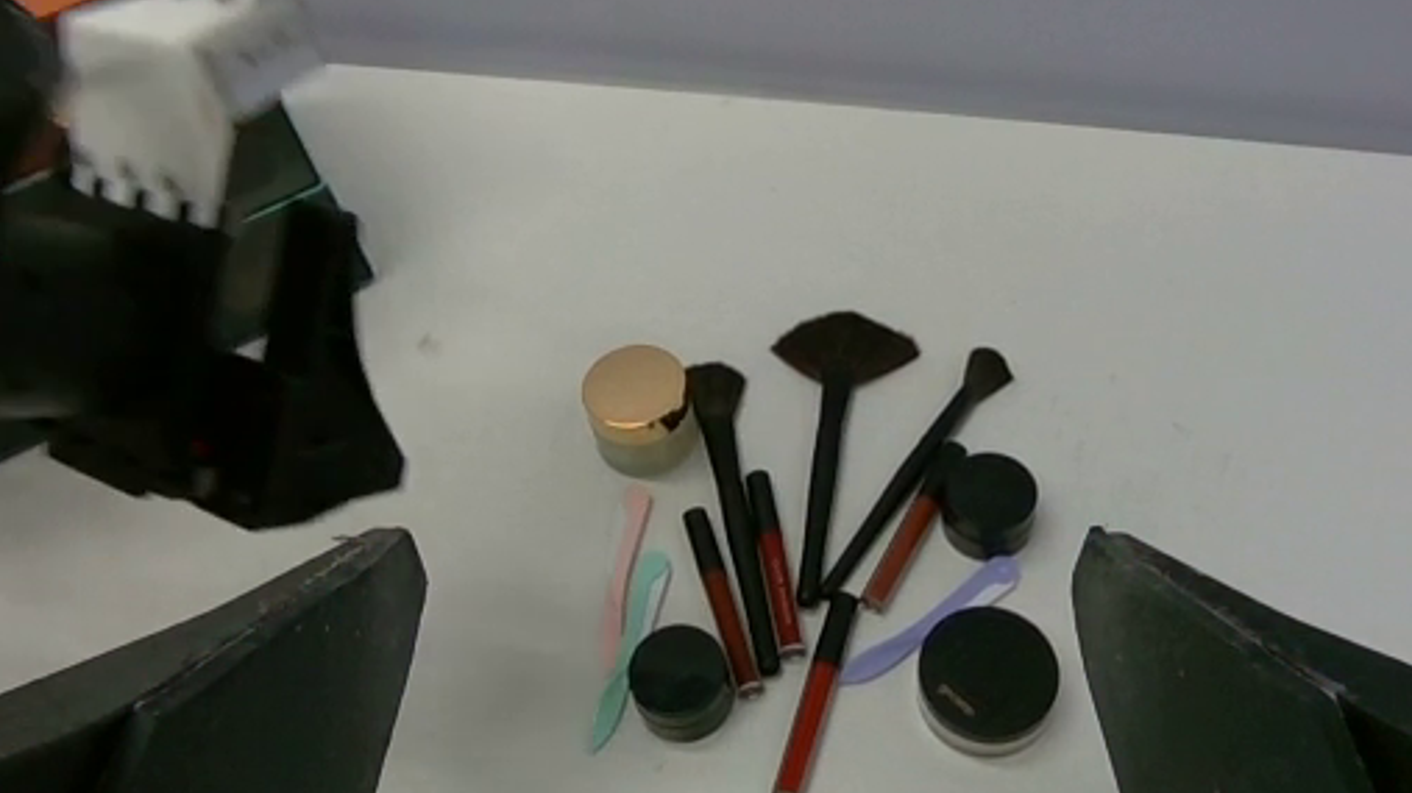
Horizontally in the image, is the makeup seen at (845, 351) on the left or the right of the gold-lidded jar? Right.
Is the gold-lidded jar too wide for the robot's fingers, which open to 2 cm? Yep.
